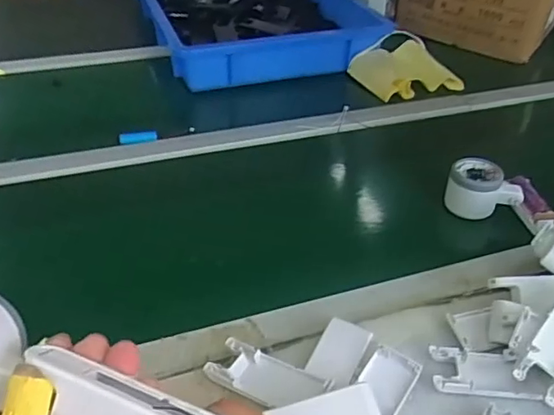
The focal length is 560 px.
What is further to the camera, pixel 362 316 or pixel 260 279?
pixel 260 279

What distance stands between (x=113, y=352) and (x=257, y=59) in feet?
2.273

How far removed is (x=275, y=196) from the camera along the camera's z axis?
0.784m

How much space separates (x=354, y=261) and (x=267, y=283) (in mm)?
127

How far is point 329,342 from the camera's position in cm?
47.3

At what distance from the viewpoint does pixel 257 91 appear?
959 mm

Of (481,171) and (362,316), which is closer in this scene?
(362,316)

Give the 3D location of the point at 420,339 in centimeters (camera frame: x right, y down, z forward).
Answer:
(12.4, 11.4, 48.2)

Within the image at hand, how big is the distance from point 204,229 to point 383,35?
1.485 ft

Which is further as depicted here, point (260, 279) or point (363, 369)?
point (260, 279)

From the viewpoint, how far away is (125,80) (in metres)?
0.943

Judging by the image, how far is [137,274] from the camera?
0.763 metres

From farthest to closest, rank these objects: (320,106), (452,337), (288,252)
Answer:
(320,106), (288,252), (452,337)

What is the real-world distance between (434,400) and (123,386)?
0.918ft

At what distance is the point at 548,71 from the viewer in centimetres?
110.3

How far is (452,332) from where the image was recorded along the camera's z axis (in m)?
0.486

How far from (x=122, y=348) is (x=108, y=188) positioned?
52.2cm

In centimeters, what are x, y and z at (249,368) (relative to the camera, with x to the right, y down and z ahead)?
(-2.2, 13.2, 46.0)

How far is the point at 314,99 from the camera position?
0.950 m

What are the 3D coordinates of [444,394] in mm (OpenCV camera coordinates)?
(135, 151, 447)

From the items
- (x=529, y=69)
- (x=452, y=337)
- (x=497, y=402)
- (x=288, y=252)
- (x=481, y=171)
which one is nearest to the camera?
(x=497, y=402)

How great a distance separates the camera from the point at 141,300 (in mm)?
763

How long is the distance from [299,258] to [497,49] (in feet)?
1.909
